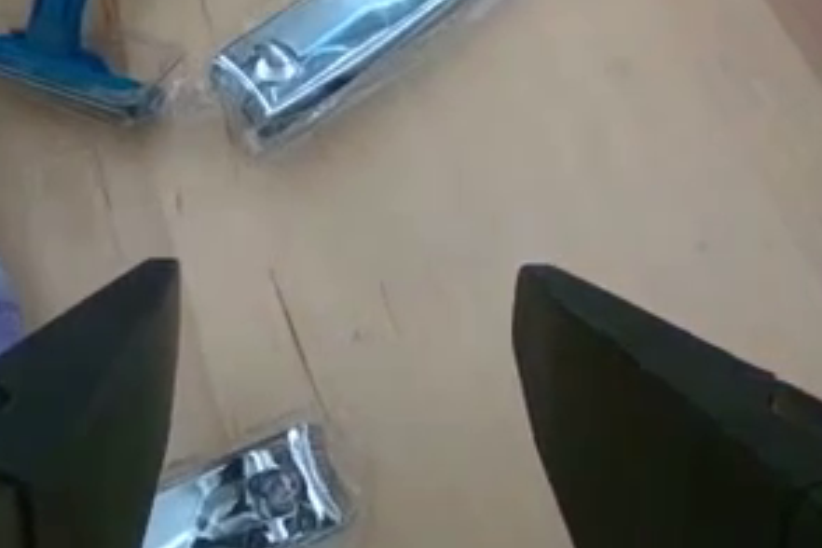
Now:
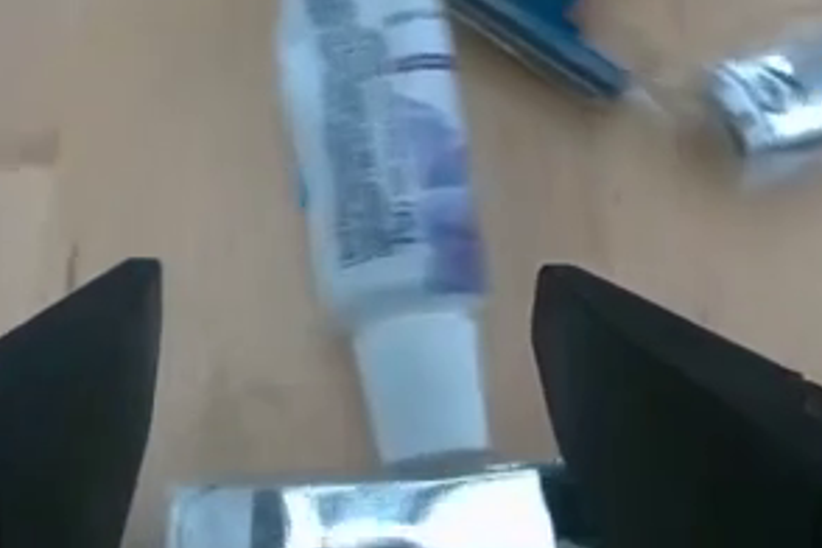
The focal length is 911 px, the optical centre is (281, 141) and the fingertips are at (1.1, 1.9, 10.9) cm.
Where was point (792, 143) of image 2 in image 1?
[293, 110]
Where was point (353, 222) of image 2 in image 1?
out of view
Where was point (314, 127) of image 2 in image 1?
out of view
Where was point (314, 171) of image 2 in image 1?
out of view
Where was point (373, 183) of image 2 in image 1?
out of view
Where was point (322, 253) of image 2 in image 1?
out of view
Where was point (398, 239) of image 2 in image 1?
out of view
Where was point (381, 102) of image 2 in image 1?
out of view
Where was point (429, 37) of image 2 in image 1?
out of view
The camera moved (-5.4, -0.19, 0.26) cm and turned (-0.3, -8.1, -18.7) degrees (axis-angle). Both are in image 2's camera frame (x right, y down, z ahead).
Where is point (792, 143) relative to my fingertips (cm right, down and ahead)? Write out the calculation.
In image 1: (293, 110)
Lens distortion: small
Corrected for the turn = (293, 110) rotated by (0.3, 8.1, 18.7) degrees = (431, 131)
Disparity in x = 431 - 792 = -361 px
Pixels from centre = 431 - 281 = 150 px
Depth = (focal length * move right - pixels from centre * move ahead) / disparity = (911 * (-5.4) - 150 * 0.26) / (-361) = (-4919.4 - 39) / (-361) = -4958.4 / (-361) = 13.7 cm
Right of the camera = (x - centre x) * depth / focal length = (792 - 281) * 13.7 / 911 = 7.7 cm
Down from the camera = (y - centre y) * depth / focal length = (143 - 141) * 13.7 / 911 = 0.0 cm
From the fingertips = (right, down, depth) - fingertips = (7.7, 0.0, 13.7) - (1.1, 1.9, 10.9) = (6.6, -1.9, 2.8) cm
Between the fingers? no
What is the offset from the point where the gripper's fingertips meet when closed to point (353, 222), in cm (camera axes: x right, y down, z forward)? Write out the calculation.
In image 1: out of view, so can't triangulate
Depth by eye ≈ 13.1 cm
Right of the camera = (x - centre x) * depth / focal length = (353 - 281) * 13.1 / 911 = 1.0 cm
Down from the camera = (y - centre y) * depth / focal length = (222 - 141) * 13.1 / 911 = 1.2 cm
From the fingertips = (right, down, depth) - fingertips = (1.0, 1.2, 13.1) - (1.1, 1.9, 10.9) = (-0.1, -0.7, 2.2) cm
Between the fingers? no
